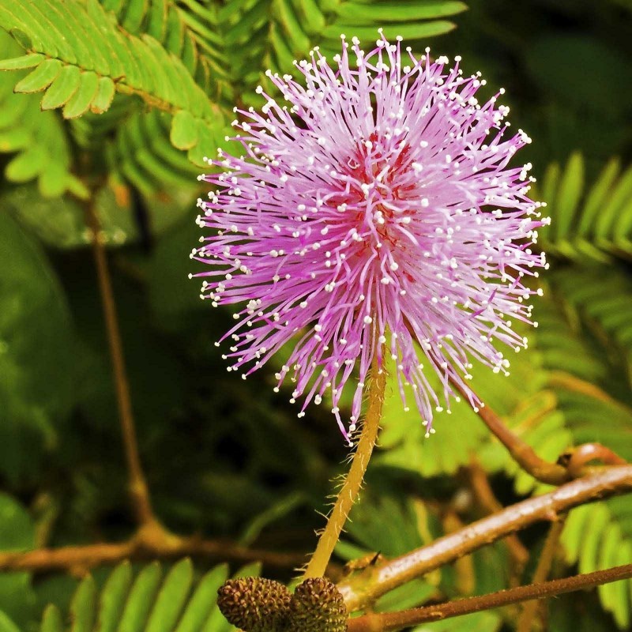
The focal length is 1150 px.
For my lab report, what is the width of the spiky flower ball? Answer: Approx. 19 millimeters
